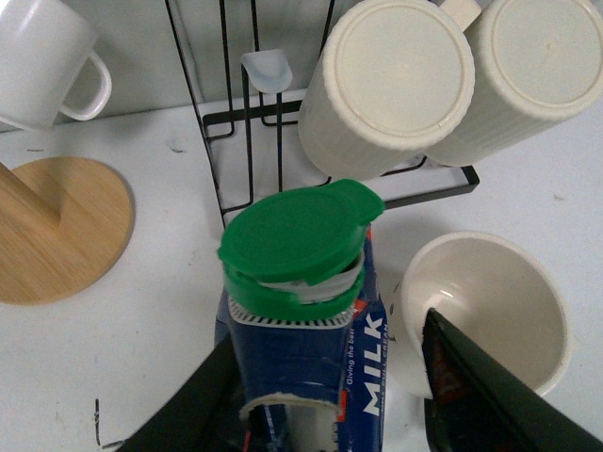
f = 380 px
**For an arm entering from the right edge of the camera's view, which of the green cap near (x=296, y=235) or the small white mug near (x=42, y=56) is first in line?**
the green cap

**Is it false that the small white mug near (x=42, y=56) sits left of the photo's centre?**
no

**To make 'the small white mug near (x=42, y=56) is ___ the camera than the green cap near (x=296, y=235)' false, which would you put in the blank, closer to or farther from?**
closer to

